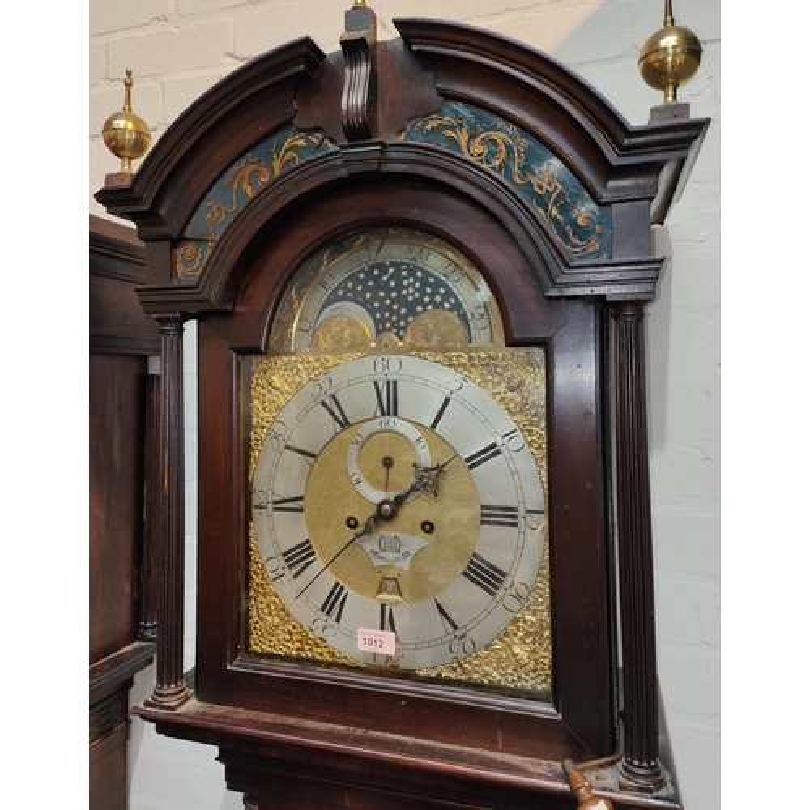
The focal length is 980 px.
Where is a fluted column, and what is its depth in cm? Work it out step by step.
Position in the image: (635, 546)
Edge pixels: (629, 303), (642, 783)
Span in pixels = √((642 − 629)² + (783 − 303)²) = 480 px
Physical span ≈ 46.9 cm
Depth = focal length × physical span / span in pixels = 980 × 46.9 / 480 = 95.8 cm
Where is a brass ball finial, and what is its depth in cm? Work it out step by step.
Position in the image: (127, 130)
Edge pixels: (127, 68), (128, 174)
Span in pixels = √((128 − 127)² + (174 − 68)²) = 106 px
Physical span ≈ 11.8 cm
Depth = focal length × physical span / span in pixels = 980 × 11.8 / 106 = 109.1 cm
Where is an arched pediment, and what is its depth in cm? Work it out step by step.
Position in the image: (418, 136)
Edge pixels: (98, 195), (686, 156)
Span in pixels = √((686 − 98)² + (195 − 156)²) = 589 px
Physical span ≈ 60.1 cm
Depth = focal length × physical span / span in pixels = 980 × 60.1 / 589 = 100.0 cm
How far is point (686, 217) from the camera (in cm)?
121.7
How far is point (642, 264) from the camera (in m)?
0.944
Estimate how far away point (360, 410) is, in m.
1.051
